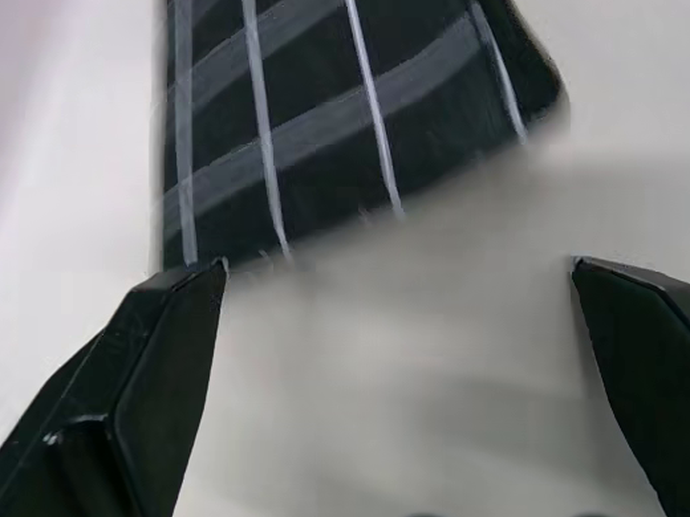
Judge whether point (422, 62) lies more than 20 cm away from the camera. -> no
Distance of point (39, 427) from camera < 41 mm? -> no
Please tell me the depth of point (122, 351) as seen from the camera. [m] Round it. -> It's 0.07 m away.
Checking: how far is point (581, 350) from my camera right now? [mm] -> 100 mm, roughly.
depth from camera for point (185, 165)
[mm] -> Roughly 154 mm from the viewpoint.
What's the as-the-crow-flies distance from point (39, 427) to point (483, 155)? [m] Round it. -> approx 0.08 m
